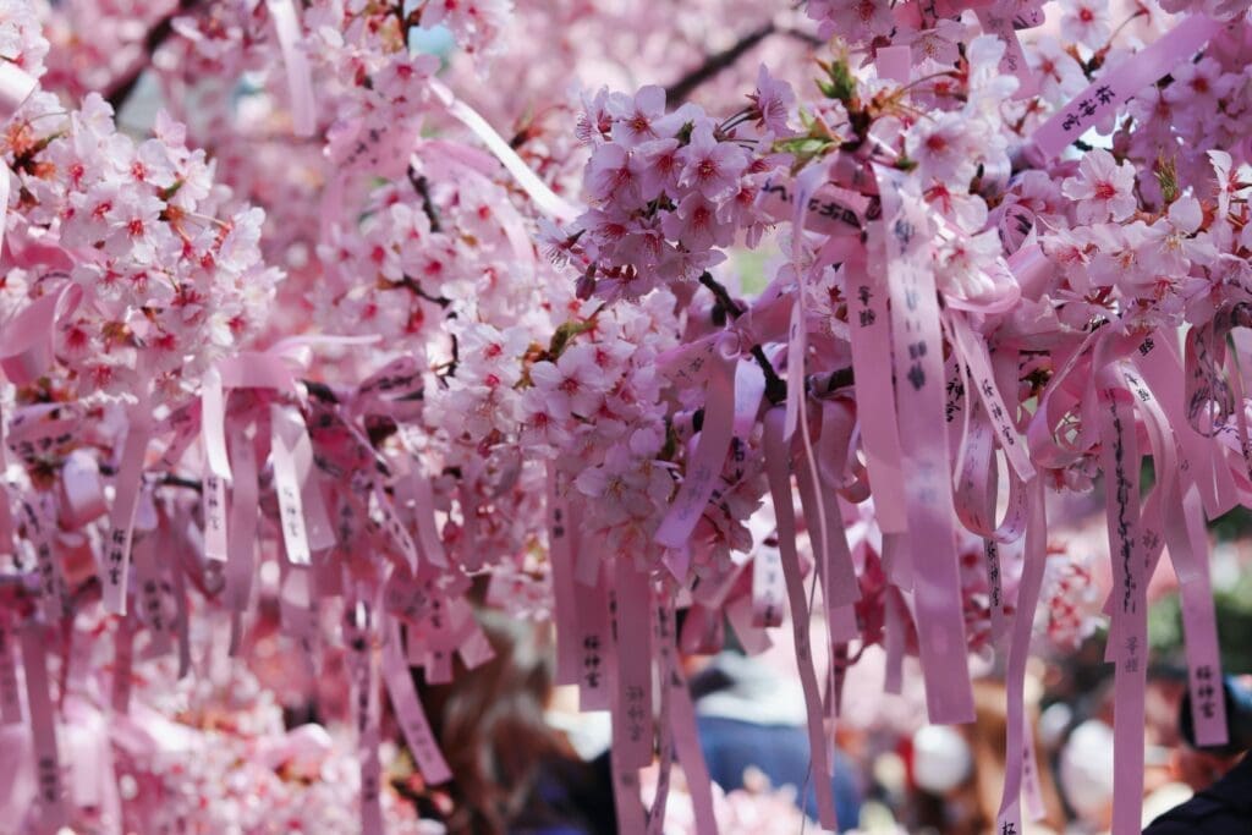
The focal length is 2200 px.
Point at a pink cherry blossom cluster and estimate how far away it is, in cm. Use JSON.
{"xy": [669, 186], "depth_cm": 109.0}
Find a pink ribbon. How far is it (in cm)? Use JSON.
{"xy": [1124, 83], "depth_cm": 125.8}
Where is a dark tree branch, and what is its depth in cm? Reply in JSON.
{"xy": [715, 65], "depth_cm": 242.9}
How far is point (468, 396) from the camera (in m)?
1.26
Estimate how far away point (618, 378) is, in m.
1.18
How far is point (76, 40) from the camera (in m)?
2.59
